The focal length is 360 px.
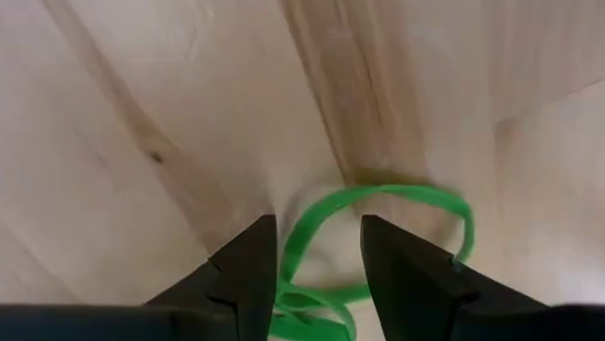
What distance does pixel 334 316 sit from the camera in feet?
0.430

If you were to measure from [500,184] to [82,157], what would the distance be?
0.123m

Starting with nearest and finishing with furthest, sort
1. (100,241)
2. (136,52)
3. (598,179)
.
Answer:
(136,52), (100,241), (598,179)

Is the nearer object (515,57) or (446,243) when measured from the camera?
(515,57)

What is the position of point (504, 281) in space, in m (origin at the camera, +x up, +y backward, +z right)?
(-0.042, -0.138, 0.077)

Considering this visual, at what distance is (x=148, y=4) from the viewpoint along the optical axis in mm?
76

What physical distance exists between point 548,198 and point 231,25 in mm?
115

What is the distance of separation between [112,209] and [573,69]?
13.4 cm

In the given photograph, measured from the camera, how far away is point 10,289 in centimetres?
10.3

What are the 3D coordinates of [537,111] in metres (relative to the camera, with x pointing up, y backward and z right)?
(0.017, -0.105, 0.068)

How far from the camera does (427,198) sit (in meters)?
0.112

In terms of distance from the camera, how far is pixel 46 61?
0.254 ft

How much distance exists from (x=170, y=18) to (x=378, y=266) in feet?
0.255

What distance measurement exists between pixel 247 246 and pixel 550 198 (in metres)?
0.105

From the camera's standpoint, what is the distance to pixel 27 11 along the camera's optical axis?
0.072 metres

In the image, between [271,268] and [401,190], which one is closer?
[271,268]

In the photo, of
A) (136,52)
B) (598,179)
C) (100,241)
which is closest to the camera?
(136,52)

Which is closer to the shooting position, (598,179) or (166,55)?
(166,55)

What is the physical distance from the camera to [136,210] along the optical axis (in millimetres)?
98

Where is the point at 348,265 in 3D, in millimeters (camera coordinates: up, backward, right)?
(-32, -121, 15)

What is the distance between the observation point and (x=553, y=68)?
10.0cm

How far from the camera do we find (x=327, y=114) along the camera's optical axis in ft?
0.311
